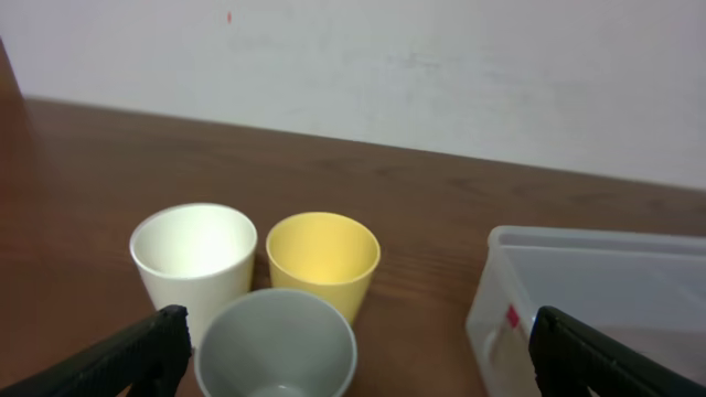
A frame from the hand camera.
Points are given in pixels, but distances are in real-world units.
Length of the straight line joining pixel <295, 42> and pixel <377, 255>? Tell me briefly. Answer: About 384mm.
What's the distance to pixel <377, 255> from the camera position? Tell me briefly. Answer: About 246mm.
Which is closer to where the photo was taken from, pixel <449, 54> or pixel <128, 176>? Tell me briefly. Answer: pixel <128, 176>
